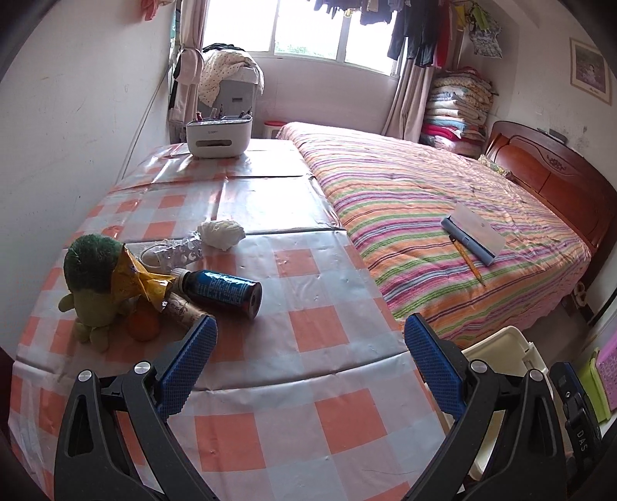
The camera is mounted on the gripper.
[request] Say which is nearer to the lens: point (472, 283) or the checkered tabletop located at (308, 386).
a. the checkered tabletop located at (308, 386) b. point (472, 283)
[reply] a
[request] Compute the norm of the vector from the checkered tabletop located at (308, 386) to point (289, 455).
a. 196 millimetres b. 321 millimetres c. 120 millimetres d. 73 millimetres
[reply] d
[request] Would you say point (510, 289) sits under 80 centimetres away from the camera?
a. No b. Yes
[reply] b
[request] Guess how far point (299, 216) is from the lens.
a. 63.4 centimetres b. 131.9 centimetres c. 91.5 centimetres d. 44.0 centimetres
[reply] d
